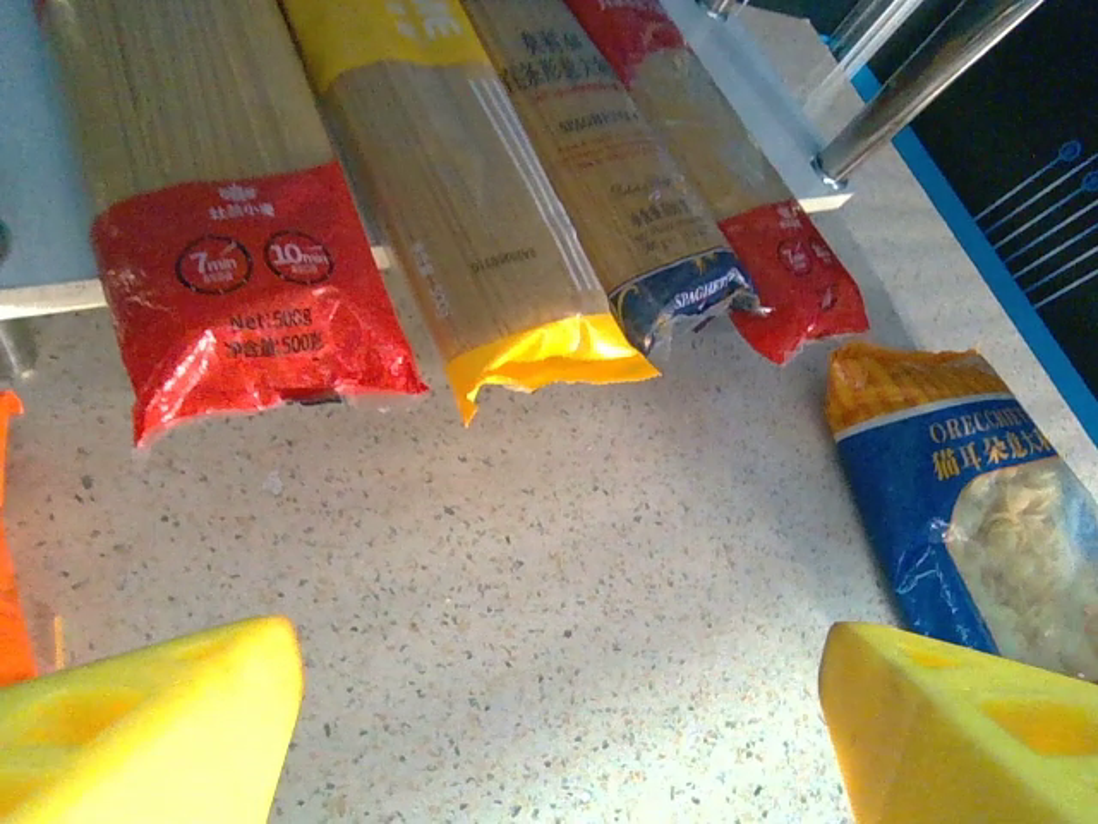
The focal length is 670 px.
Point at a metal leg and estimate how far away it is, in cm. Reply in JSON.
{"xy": [978, 24], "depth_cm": 35.1}
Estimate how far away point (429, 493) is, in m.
0.293
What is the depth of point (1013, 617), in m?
0.377
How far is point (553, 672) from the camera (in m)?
0.279
